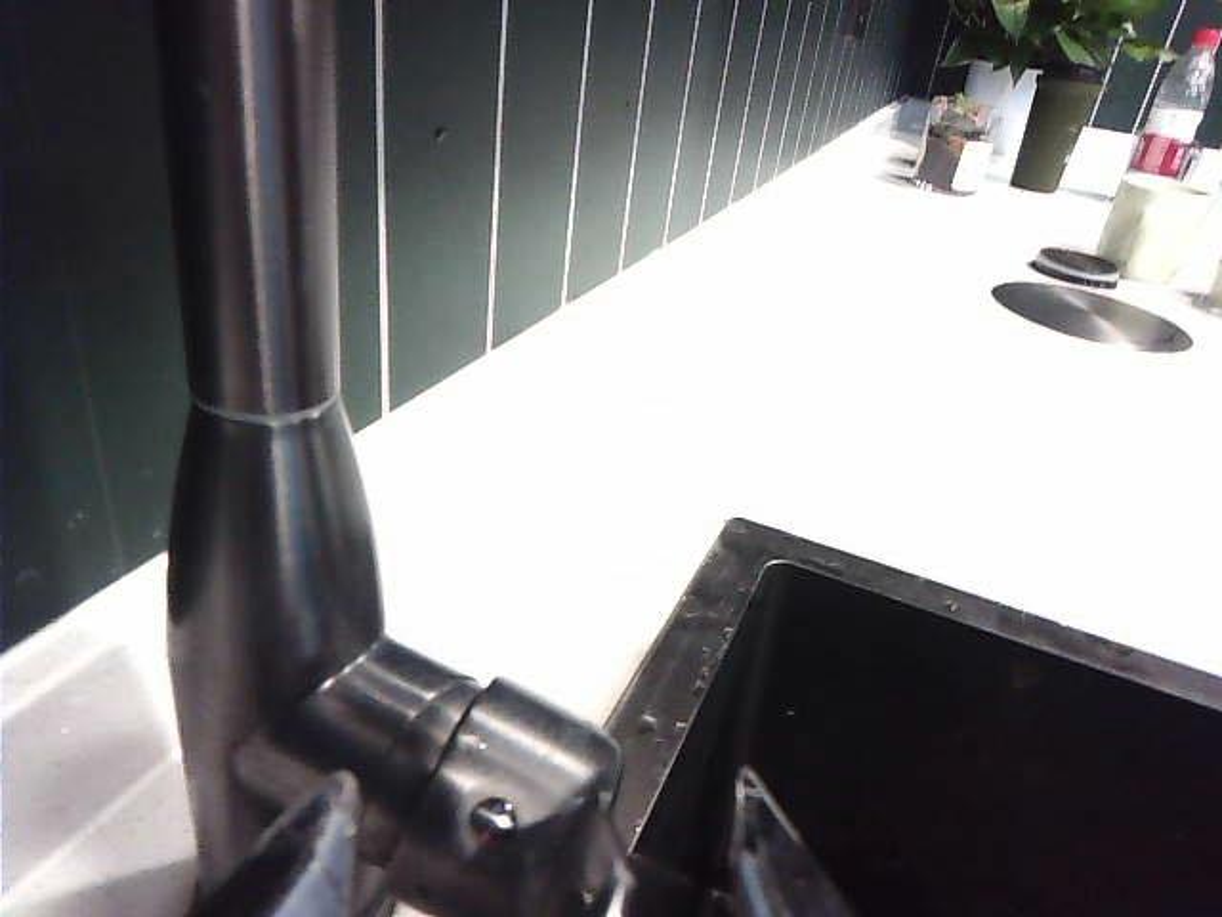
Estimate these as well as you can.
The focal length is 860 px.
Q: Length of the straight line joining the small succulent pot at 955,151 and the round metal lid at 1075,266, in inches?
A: 13.7
